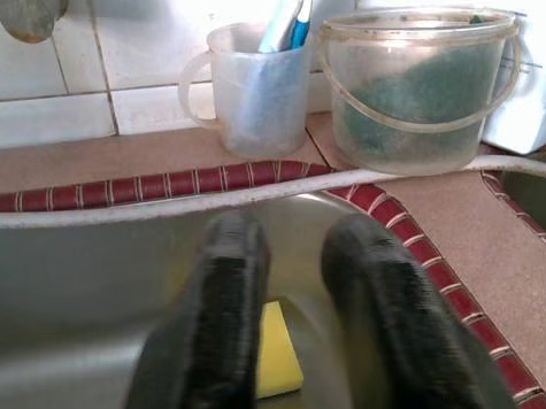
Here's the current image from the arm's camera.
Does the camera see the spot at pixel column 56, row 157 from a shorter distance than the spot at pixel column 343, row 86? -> no
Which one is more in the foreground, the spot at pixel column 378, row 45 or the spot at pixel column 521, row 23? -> the spot at pixel column 378, row 45
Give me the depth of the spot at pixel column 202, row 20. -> approximately 33.3 centimeters
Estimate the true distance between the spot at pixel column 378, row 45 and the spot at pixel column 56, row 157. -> approximately 24.2 centimeters
